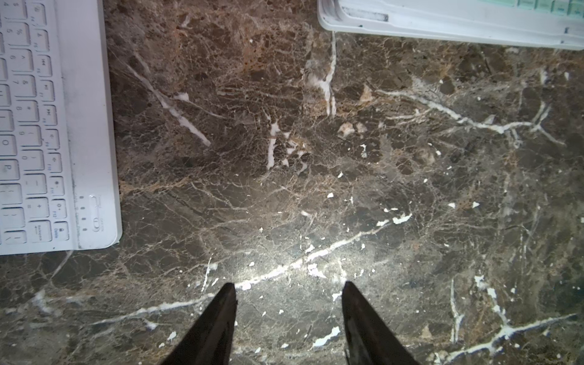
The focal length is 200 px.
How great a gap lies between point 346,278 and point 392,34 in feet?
0.730

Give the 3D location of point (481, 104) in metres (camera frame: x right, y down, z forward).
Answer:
(0.198, -0.070, 0.210)

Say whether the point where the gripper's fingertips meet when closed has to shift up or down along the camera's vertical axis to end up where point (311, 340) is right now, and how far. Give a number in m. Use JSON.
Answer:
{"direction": "down", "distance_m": 0.103}

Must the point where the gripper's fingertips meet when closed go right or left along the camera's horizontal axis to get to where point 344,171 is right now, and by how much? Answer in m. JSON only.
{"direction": "right", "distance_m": 0.054}

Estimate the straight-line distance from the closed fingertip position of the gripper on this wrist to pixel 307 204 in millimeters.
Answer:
104

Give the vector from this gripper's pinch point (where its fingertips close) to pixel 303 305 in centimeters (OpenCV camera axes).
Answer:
(1.5, 6.7, 10.7)

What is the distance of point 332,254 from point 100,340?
21.9 cm

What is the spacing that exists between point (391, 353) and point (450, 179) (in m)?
0.211

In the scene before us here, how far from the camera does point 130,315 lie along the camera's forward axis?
0.597 ft

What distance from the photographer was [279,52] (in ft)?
0.589

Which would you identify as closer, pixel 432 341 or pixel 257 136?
pixel 257 136

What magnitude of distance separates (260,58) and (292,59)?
1.08 inches

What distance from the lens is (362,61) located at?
19.0cm

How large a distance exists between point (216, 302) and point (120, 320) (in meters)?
0.172

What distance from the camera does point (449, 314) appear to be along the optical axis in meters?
0.225

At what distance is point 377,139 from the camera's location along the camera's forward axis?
19.8 centimetres

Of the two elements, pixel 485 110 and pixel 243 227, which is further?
pixel 485 110

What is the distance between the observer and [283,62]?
181mm

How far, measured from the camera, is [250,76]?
17.8cm

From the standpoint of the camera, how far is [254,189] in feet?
0.612

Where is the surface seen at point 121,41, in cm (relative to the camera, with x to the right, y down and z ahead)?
(-13.3, -10.2, 16.4)

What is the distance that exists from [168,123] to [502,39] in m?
0.302

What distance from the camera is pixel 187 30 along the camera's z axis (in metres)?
0.169

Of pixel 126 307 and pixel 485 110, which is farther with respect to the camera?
pixel 485 110

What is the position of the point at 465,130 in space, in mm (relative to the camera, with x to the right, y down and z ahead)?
(182, -45, 210)
